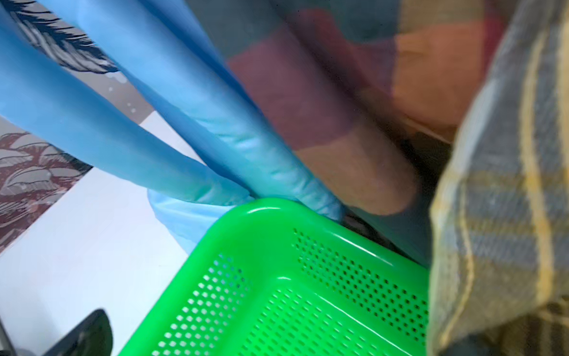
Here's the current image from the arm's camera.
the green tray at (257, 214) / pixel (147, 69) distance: 0.184 metres
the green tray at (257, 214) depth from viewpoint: 0.314 metres
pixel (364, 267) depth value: 0.289 metres
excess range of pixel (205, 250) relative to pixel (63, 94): 0.137 metres
